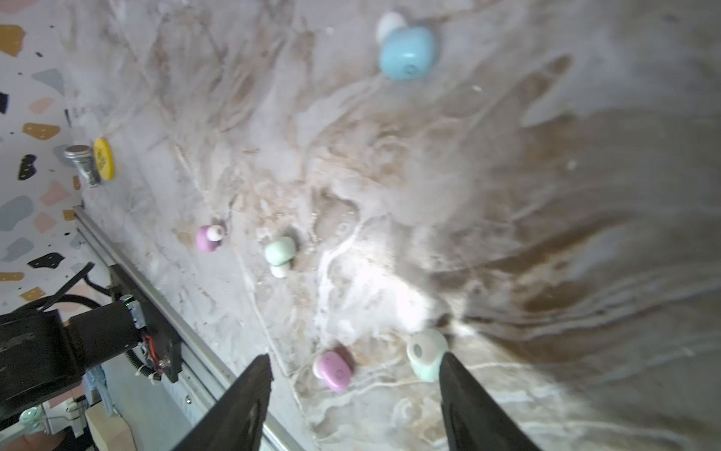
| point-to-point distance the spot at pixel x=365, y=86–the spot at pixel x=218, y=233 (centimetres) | 15.7 |
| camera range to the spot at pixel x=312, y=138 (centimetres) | 14.0 |
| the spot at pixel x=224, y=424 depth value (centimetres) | 6.4 |
